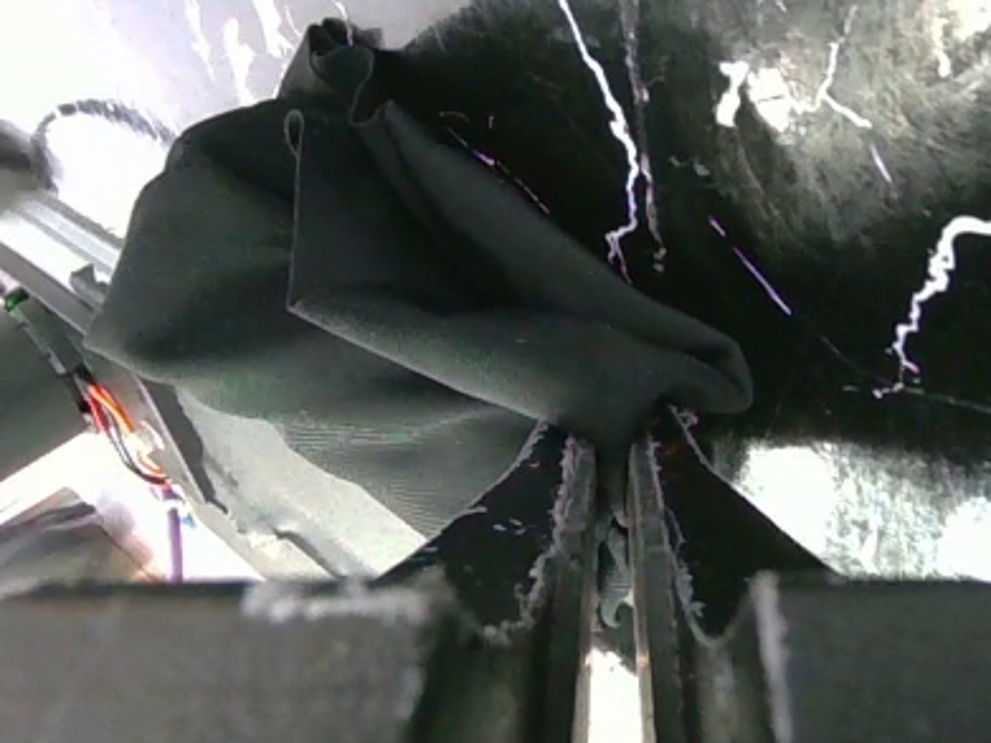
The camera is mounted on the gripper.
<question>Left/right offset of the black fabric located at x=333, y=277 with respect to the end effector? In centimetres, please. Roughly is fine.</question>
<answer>4cm to the left</answer>
